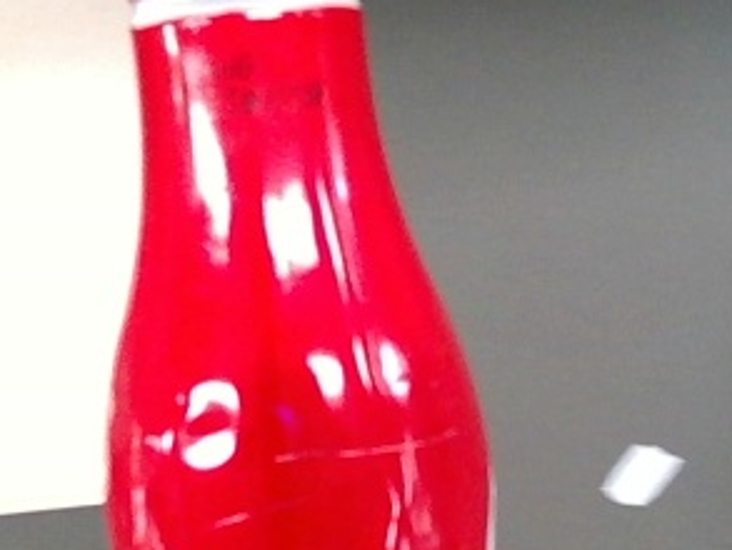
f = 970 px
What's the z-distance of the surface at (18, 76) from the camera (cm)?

Roughly 46.9 cm

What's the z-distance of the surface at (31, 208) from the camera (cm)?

Roughly 47.4 cm

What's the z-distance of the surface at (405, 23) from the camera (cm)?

Roughly 45.2 cm

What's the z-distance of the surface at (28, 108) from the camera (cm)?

Roughly 47.0 cm

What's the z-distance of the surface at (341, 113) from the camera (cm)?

Roughly 11.4 cm

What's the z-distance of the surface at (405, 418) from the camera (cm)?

Roughly 11.3 cm

